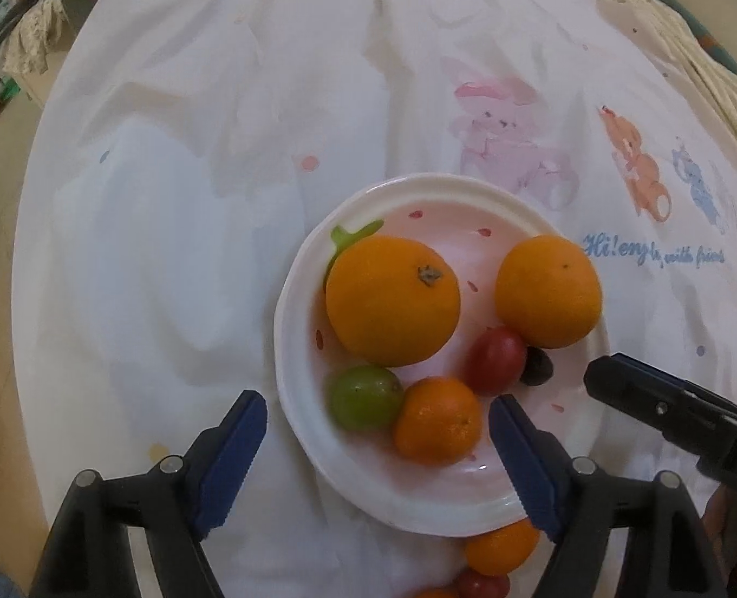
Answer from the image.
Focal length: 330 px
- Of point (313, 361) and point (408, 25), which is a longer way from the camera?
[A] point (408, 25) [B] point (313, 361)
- A
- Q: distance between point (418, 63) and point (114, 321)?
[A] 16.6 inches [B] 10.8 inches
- B
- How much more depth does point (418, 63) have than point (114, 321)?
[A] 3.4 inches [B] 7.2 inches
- A
